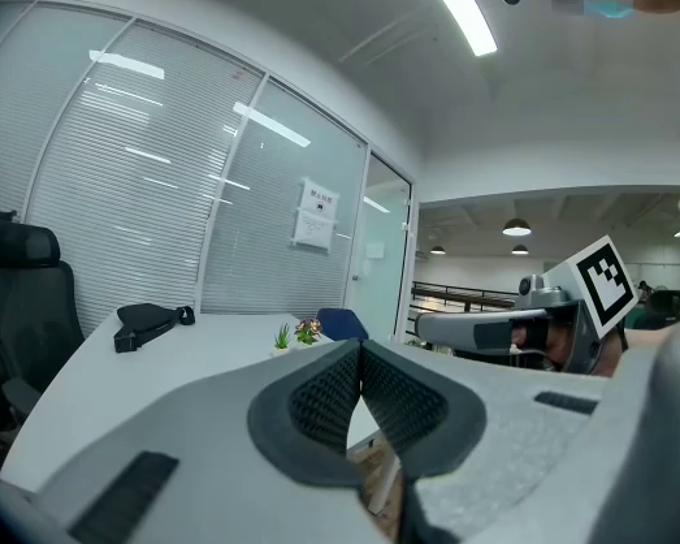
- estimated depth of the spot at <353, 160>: 1.56 m
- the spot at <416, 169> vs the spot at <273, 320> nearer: the spot at <273, 320>
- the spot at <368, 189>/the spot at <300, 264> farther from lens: the spot at <368, 189>
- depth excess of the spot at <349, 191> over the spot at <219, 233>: 0.56 m
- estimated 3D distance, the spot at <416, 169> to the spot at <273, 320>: 2.38 m
